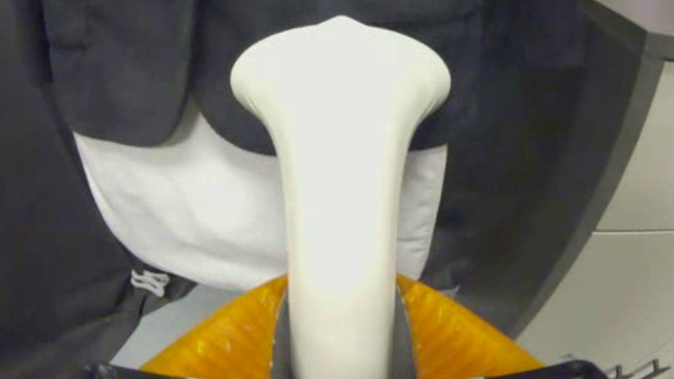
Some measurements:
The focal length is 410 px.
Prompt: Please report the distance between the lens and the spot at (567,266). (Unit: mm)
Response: 327 millimetres

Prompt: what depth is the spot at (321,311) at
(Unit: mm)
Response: 120 millimetres

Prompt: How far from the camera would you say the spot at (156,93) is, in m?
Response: 0.262 metres

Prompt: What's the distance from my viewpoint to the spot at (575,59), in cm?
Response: 24.0 centimetres

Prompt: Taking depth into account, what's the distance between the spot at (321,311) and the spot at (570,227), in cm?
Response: 26.9 centimetres

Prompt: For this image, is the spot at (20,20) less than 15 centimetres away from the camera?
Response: no

